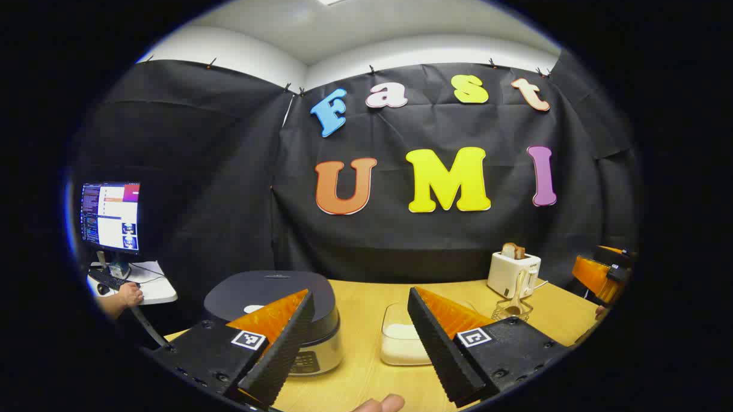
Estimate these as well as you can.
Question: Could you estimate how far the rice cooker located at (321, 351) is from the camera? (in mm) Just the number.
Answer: 187

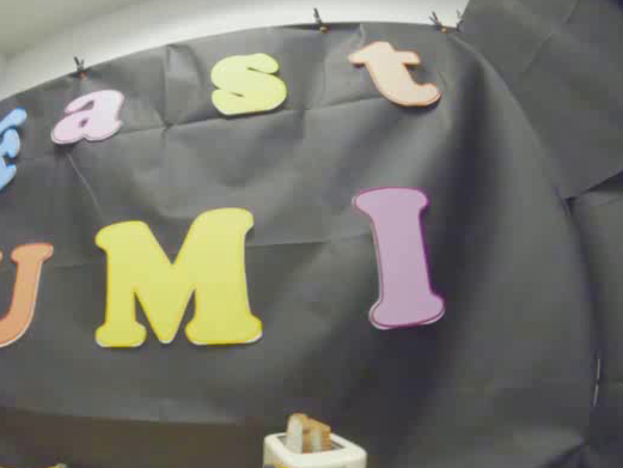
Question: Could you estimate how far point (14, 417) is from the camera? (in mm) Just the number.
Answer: 575

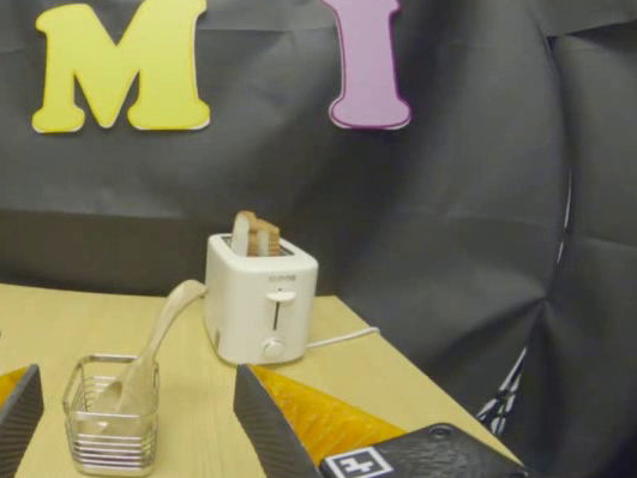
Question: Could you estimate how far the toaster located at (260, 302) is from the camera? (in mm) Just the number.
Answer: 469

